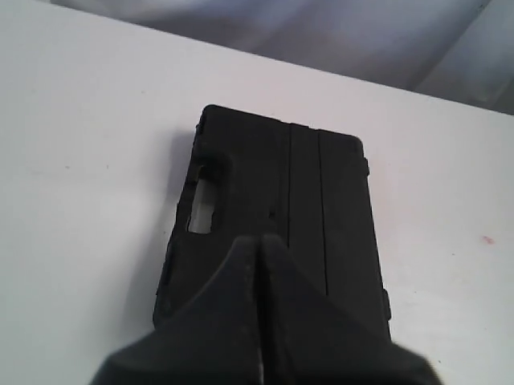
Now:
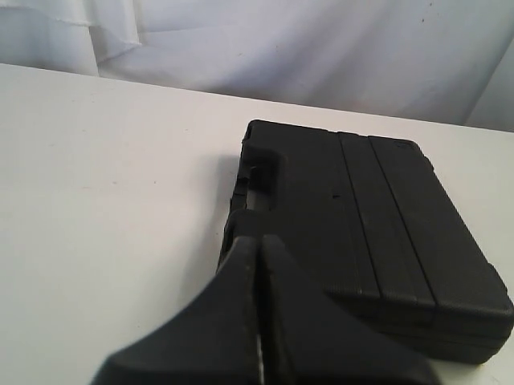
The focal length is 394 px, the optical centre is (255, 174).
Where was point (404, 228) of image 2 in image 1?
[324, 257]
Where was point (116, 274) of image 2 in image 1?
[69, 278]
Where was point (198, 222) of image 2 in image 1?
[148, 218]
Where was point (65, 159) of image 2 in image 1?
[14, 134]
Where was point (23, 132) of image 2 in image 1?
out of view
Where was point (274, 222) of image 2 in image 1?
[210, 255]
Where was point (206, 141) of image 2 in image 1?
[162, 111]
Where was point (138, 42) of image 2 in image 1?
out of view
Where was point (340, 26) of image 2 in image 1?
out of view
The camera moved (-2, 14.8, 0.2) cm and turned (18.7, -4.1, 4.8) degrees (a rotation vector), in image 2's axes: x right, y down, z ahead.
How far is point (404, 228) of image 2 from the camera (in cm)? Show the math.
Match in image 1: (324, 257)
Lens distortion: small
With the camera's turn undone = (324, 257) rotated by (-18.7, 4.1, -4.8) degrees = (379, 401)
Parallax in y = 401 - 228 = 173 px
Pixels from centre = 401 - 174 = 227 px
Depth = (focal length · move down - pixels from centre · move ahead) / parallax = (394 · 14.8 - 227 · 0.2) / 173 = (5831.2 - 45.4) / 173 = 5785.8 / 173 = 33.4 cm
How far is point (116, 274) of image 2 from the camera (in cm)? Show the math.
Match in image 1: (69, 278)
Lens distortion: small
With the camera's turn undone = (69, 278) rotated by (-18.7, 4.1, -4.8) degrees = (92, 445)
Parallax in y = 445 - 274 = 171 px
Pixels from centre = 445 - 174 = 271 px
Depth = (focal length · move down - pixels from centre · move ahead) / parallax = (394 · 14.8 - 271 · 0.2) / 171 = (5831.2 - 54.2) / 171 = 5777 / 171 = 33.8 cm
